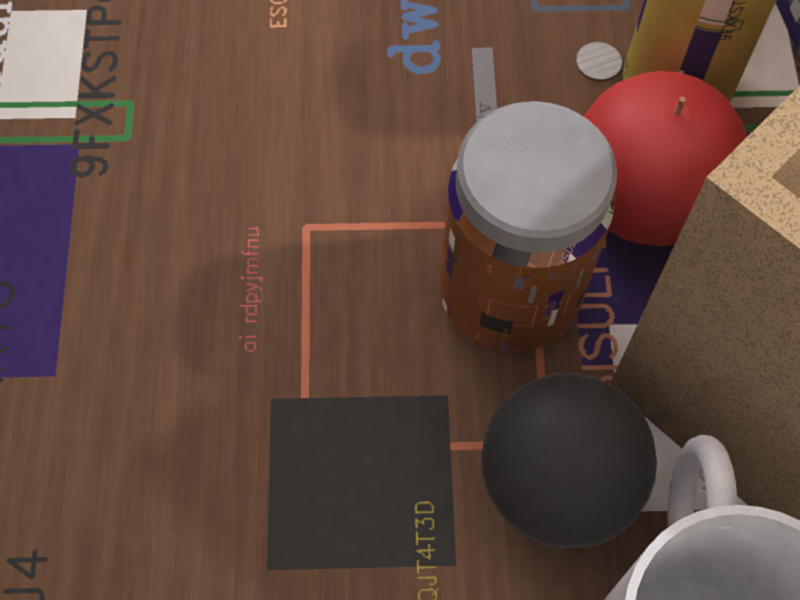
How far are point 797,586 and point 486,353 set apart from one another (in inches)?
6.36

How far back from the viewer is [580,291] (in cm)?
47.7

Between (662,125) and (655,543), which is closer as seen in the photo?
(655,543)

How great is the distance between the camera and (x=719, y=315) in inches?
15.79

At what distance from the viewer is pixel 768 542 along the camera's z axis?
400mm

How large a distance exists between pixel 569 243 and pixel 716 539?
0.377ft

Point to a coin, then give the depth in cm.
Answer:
(599, 61), 57.7 cm

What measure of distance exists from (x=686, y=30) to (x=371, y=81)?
15.2cm

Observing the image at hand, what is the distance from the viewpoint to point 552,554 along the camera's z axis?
0.476 m

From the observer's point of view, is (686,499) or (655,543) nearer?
(655,543)

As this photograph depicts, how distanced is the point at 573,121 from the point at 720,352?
3.91 inches

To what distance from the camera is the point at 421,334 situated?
0.516 m

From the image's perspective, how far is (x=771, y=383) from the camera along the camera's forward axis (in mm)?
406

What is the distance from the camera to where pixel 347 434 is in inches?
19.55

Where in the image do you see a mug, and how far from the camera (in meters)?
(715, 540), 0.412 meters

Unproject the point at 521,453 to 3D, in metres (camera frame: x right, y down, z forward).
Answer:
(0.044, 0.056, 0.432)

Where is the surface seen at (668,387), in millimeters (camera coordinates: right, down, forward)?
(105, 34, 466)

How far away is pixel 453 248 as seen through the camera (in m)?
0.461

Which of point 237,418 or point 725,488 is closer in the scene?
point 725,488
